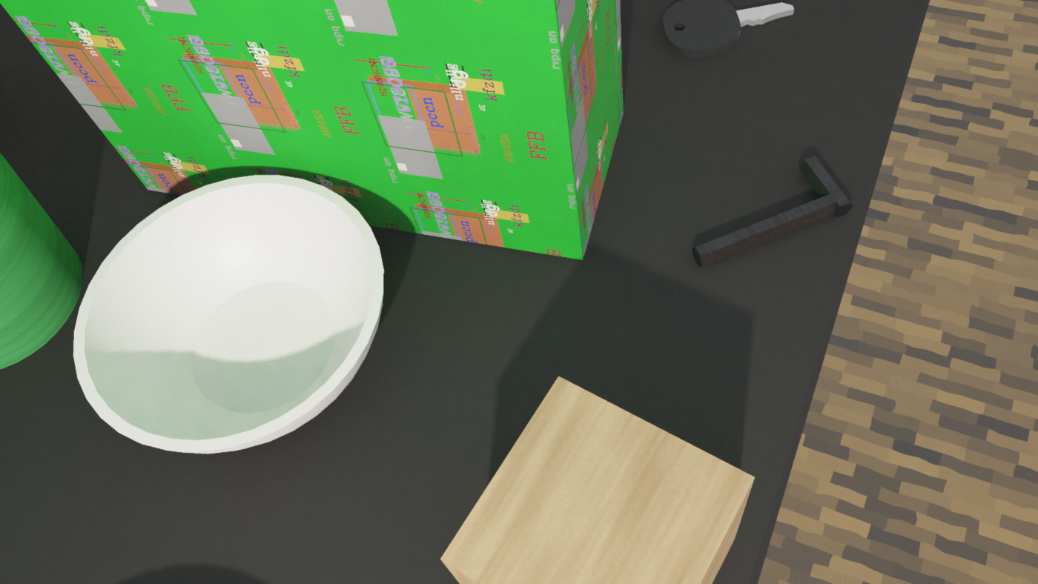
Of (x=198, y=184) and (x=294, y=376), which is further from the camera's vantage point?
(x=198, y=184)

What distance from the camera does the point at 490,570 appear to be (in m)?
0.173

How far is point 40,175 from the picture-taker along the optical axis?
30.8 cm

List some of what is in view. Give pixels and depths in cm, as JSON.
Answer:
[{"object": "hex key", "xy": [782, 221], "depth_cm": 25.4}]

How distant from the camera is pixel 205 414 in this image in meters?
0.243

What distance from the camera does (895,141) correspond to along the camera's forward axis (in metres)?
1.149

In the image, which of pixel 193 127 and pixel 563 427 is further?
pixel 193 127

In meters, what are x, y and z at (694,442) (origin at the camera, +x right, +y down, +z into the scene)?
(0.046, 0.039, 0.229)

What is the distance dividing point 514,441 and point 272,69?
0.379 ft

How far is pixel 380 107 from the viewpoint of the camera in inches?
8.81

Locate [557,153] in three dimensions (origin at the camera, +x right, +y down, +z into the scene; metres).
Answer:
(0.010, -0.035, 0.221)

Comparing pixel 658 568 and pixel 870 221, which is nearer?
pixel 658 568

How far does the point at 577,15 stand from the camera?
0.201 meters

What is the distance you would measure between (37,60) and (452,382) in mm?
225

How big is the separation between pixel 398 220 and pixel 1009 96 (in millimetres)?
1155

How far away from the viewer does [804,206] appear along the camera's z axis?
255 millimetres

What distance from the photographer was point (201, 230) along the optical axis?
260mm

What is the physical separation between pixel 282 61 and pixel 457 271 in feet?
0.264
